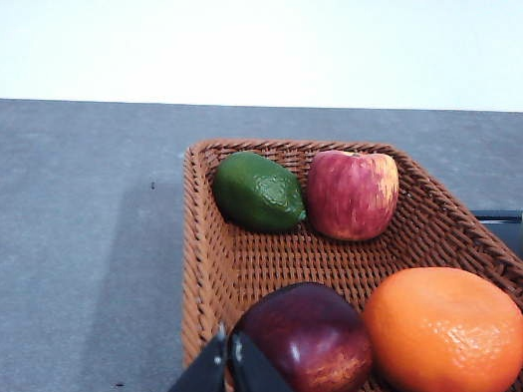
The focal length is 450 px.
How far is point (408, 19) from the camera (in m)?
0.657
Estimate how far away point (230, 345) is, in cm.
12.2
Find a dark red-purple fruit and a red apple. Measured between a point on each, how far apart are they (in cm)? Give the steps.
Dark red-purple fruit: at (306, 340), depth ≈ 19.9 cm
Red apple: at (351, 195), depth ≈ 33.2 cm
Offset in the image plane ≈ 9.4 cm
Depth offset = 33.2 - 19.9 = 13.3 cm
Straight-line distance = √(offset in the image plane² + depth offset²) = √(9.4² + 13.3²) = 16.3 cm
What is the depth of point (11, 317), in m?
0.296
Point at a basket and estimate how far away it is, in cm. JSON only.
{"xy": [202, 250], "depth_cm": 25.3}
